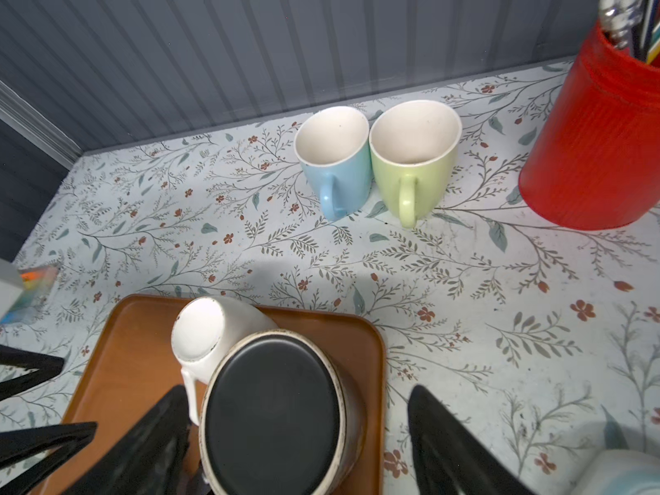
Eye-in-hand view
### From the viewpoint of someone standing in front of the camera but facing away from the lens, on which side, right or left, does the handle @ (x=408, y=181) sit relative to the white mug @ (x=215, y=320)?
right

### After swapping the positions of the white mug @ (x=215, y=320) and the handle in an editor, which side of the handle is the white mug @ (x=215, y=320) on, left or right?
right

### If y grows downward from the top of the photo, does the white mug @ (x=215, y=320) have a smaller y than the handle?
no

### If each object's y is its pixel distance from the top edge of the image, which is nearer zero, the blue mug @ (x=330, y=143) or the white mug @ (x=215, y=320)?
the blue mug

